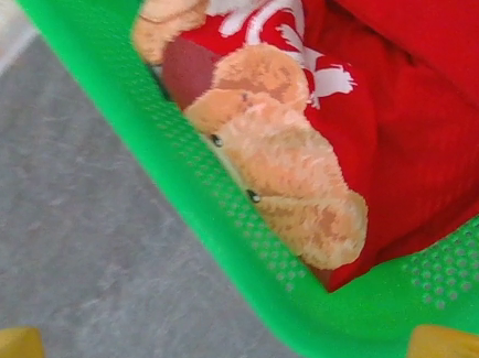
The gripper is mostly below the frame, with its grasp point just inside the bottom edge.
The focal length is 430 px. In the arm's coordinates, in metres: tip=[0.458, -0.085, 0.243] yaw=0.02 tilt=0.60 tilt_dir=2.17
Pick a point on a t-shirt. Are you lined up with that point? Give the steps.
T-shirt: pixel (307, 88)
Spot straight below the gripper: (321, 256)
Offset right in the image ≈ -0.001 m
Offset up in the image ≈ 0.086 m
Image right, in the arm's axes = (cos(yaw), sin(yaw)) = (cos(0.02), sin(0.02)) = (1.000, 0.020)
Image up, in the arm's axes = (-sin(yaw), cos(yaw)) = (-0.020, 1.000)
Move = offset right × image right + offset up × image up = -0.001 × (1.000, 0.020) + 0.086 × (-0.020, 1.000) = (-0.003, 0.086) m
Target = tip + move = (0.458, -0.085) + (-0.003, 0.086) = (0.455, 0.001) m
Distance to move = √((-0.003)² + 0.086²) = 0.086 m
Lined up (within 0.02 m)? 0.086 ≥ 0.02, so no
